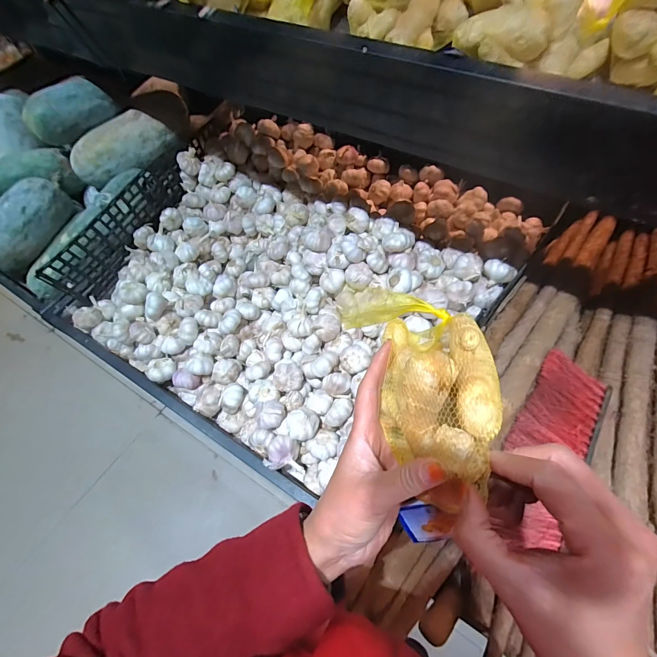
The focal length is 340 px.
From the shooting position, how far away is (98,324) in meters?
0.776

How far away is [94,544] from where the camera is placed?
1355mm

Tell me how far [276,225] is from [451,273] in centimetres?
41.9

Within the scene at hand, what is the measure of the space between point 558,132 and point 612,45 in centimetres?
10.9

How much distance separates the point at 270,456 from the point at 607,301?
658mm

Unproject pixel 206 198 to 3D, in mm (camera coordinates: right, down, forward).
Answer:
(-310, -332, 857)

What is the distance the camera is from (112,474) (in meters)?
1.444

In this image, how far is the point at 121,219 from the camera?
2.498ft

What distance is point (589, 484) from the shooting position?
0.174 meters

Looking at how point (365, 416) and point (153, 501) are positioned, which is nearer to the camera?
point (365, 416)

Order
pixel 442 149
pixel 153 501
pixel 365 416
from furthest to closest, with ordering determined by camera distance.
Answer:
pixel 153 501 → pixel 442 149 → pixel 365 416

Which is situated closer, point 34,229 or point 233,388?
point 233,388

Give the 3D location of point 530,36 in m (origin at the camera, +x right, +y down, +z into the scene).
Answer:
(0.187, -0.269, 0.311)

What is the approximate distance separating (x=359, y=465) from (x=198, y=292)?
2.005 ft

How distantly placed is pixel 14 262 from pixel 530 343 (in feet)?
3.713

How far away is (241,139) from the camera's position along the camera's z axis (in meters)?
0.853

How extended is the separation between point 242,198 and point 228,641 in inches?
32.71

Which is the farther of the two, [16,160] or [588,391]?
[16,160]

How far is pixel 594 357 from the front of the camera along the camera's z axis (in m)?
0.545

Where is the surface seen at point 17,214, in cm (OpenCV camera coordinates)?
(-71.6, -26.2, 77.5)

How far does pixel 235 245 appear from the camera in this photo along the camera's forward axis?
2.874 feet

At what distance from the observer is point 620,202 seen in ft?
1.180

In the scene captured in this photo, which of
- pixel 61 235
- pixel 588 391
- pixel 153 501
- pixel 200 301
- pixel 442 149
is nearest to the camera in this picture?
pixel 442 149
